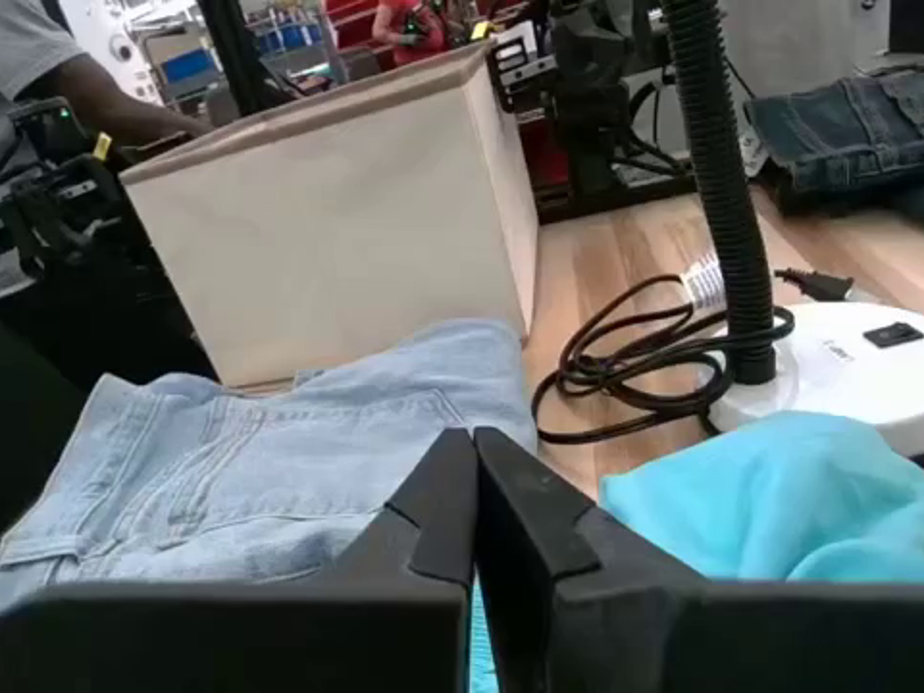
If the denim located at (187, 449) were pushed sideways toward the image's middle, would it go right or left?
right
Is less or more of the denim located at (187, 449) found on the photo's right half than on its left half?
less
